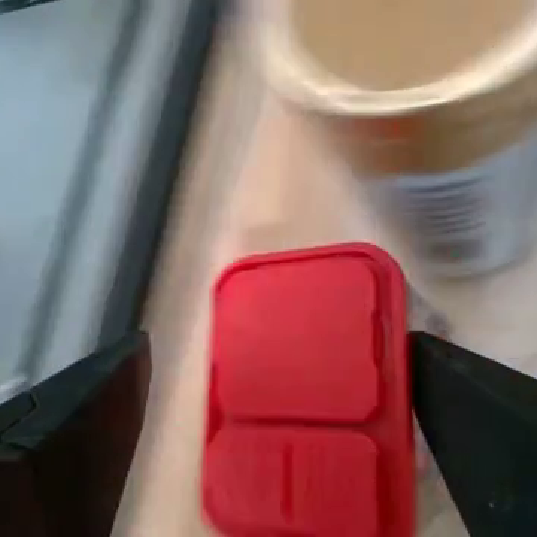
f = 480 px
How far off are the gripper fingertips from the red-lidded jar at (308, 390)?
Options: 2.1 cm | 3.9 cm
2.1 cm
